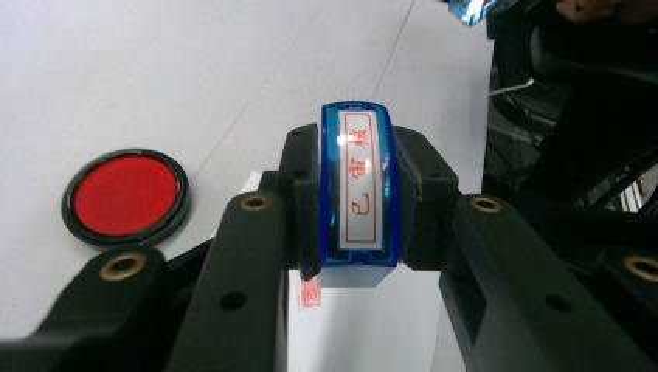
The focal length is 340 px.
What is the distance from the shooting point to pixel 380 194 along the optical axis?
0.096 metres

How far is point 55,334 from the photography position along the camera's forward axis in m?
0.043

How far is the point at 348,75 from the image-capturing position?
12.49 inches

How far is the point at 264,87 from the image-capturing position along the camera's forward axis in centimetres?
28.9

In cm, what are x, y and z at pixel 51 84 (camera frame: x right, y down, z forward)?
(-21.0, -7.7, 25.3)

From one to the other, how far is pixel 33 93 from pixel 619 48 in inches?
17.45

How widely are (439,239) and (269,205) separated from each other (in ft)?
0.147

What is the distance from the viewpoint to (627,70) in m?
0.248

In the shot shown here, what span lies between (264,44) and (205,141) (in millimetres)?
130

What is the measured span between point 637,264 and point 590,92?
0.899ft

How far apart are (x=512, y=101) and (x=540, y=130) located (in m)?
0.110

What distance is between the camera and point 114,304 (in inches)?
2.01

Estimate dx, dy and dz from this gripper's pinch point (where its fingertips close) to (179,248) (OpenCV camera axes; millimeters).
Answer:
(-94, 42, 94)

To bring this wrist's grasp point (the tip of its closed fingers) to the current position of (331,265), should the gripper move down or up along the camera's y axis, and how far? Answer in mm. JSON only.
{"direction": "down", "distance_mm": 27}

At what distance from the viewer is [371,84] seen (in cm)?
31.6

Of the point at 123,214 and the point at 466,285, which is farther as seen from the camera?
the point at 123,214

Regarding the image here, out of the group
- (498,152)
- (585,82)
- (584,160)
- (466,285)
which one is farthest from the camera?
(498,152)

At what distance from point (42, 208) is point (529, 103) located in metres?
0.860

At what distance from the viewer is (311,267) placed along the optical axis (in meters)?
0.094

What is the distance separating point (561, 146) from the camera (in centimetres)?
34.7

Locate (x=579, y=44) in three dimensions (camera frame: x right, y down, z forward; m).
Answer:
(0.199, -0.113, 0.265)

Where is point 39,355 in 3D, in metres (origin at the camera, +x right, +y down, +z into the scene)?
(-0.034, 0.020, 0.040)

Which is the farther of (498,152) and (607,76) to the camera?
(498,152)

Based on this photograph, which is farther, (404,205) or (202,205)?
(202,205)

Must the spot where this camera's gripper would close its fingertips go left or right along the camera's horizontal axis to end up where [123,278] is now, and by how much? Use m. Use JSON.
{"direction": "left", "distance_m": 0.040}

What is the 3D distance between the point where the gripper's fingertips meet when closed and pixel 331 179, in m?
0.012

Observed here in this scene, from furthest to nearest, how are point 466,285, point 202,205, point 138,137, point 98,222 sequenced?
point 138,137
point 202,205
point 98,222
point 466,285
